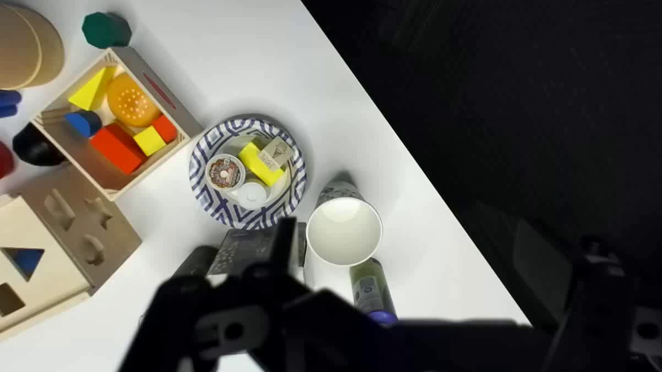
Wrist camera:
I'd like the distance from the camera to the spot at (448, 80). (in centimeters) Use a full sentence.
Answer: Along the camera's viewing axis, the spot at (448, 80) is 121.2 cm out.
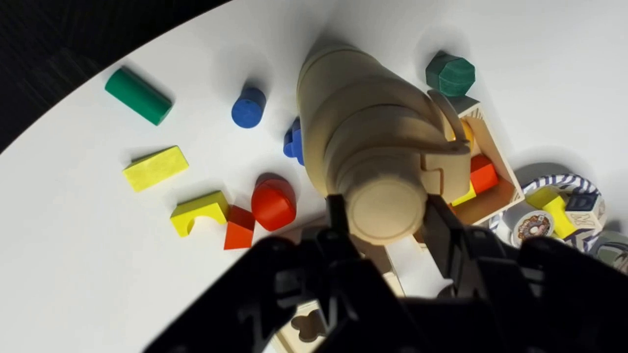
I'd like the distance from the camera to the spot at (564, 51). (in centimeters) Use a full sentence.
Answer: Along the camera's viewing axis, the spot at (564, 51) is 40.3 cm out.
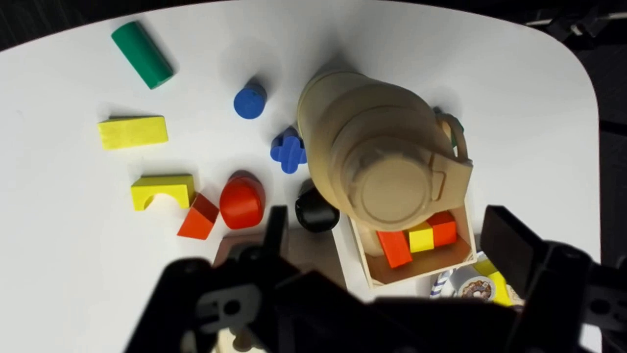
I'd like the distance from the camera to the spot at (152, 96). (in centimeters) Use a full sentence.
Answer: Along the camera's viewing axis, the spot at (152, 96) is 40.5 cm out.
